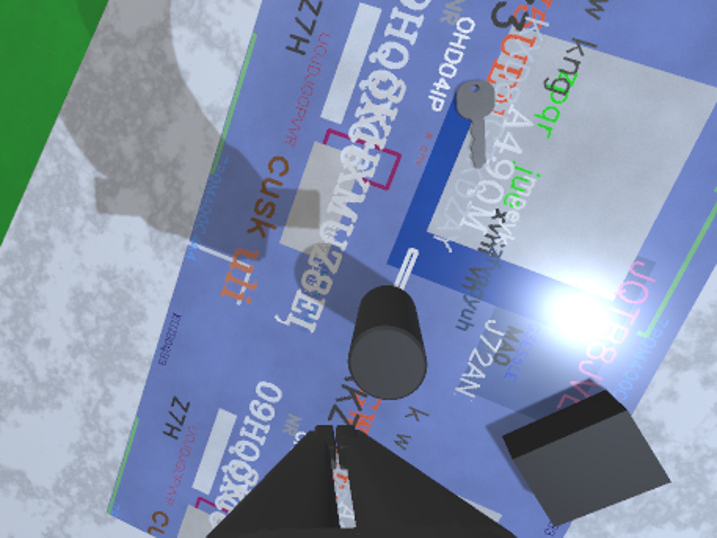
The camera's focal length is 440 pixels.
the key at (x=476, y=113) distance from viewpoint: 24.2 cm
closer to camera (the block at (x=584, y=458) vs the cylinder at (x=388, y=345)): the cylinder
depth to the spot at (x=397, y=47): 24.0 cm
the spot at (x=388, y=68) depth (from camera): 24.2 cm
the spot at (x=440, y=295) distance from lens: 26.6 cm
depth reading for the spot at (x=432, y=199): 25.5 cm
the cylinder at (x=388, y=345) distance from the block at (x=584, y=458): 13.8 cm
farther one between the spot at (x=391, y=80) and the spot at (x=41, y=132): the spot at (x=41, y=132)
